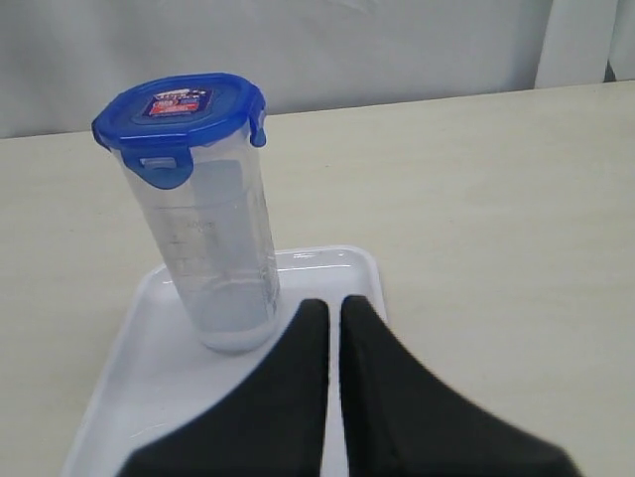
**Question:** What's the depth of the spot at 543,170 in this frame? [cm] No need to be exact. Tell me briefly.
**Answer:** Roughly 52 cm from the viewpoint.

**Question:** Which is the more faraway one, the spot at 597,252 or the spot at 572,116? Answer in a sentence.
**Answer:** The spot at 572,116 is farther.

**Question:** What distance is the spot at 483,46 from the camera at? [cm] No need to be exact. Tell me briefly.
**Answer:** Roughly 68 cm from the viewpoint.

**Question:** distance from camera to the spot at 492,114? [cm] No need to be exact. Answer in a sentence.
**Answer:** I'd say 65 cm.

